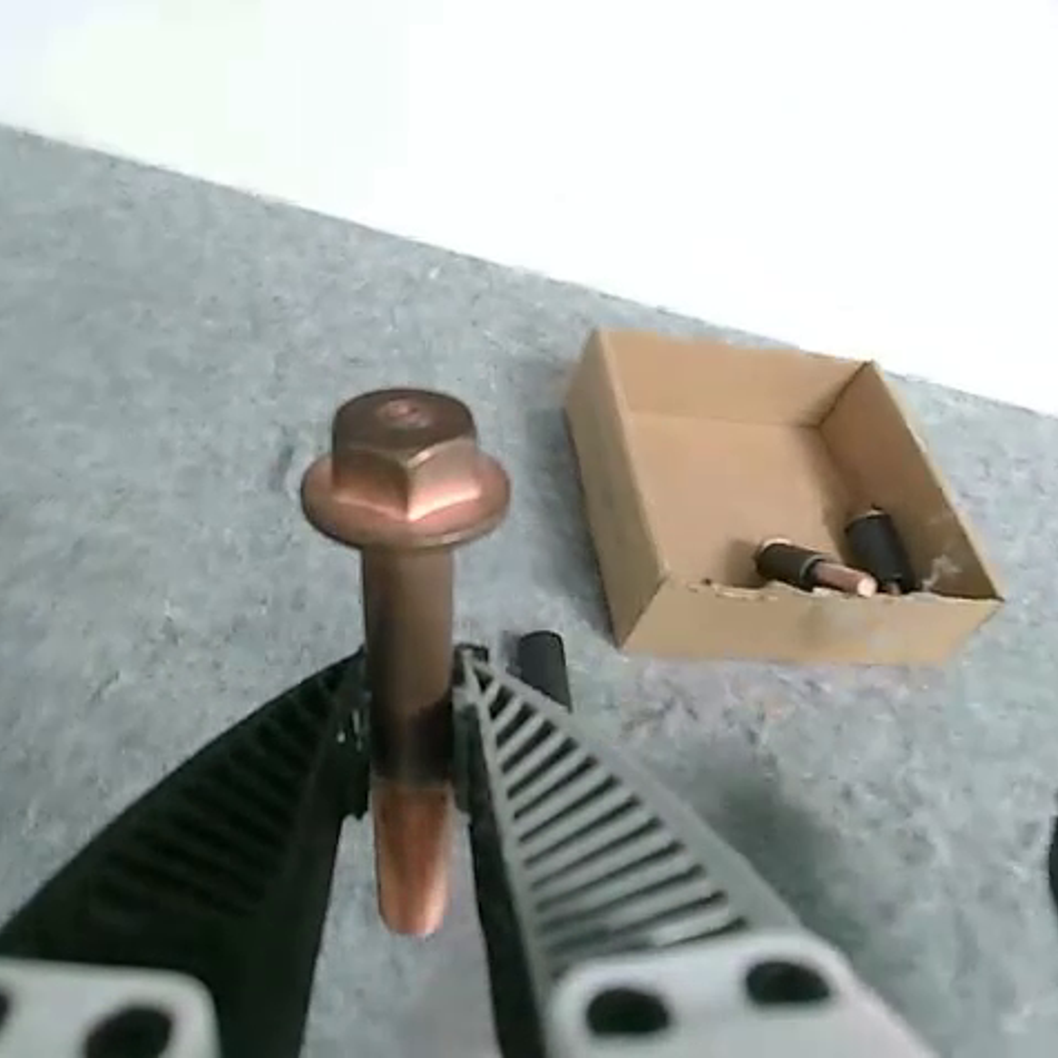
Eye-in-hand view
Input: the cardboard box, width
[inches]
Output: Roughly 6.4in
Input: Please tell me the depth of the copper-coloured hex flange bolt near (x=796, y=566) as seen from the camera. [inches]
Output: Roughly 15.9in
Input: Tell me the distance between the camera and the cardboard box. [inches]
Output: Roughly 18.9in
